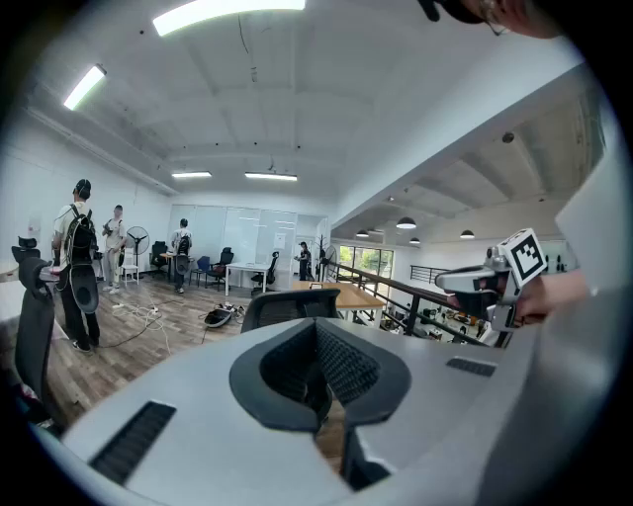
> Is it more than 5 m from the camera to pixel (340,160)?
No.
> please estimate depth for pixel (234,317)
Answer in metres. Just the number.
2.29
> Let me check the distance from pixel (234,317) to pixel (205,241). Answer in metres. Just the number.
2.96
